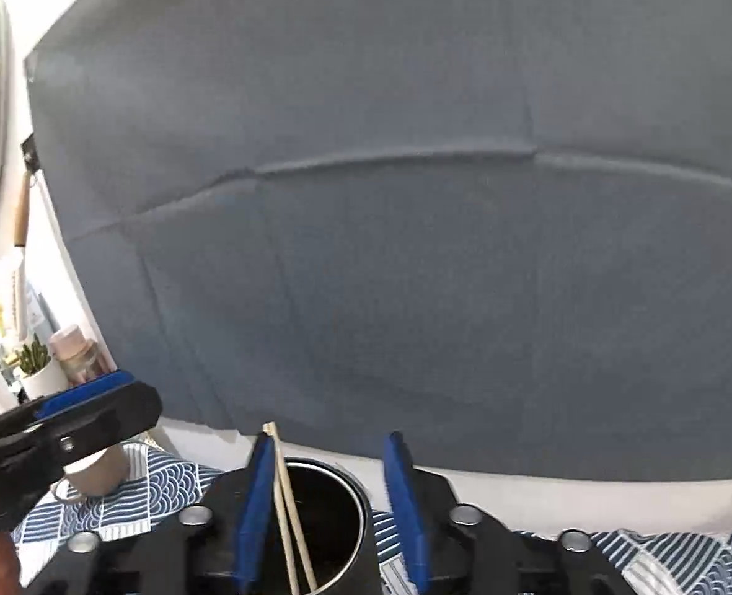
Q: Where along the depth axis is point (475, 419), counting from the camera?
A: About 33 centimeters from the camera.
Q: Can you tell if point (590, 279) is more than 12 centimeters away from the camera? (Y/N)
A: Y
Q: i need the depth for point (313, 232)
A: It's 30 centimeters away.
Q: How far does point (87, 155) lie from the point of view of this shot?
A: Estimated at 34 centimeters.
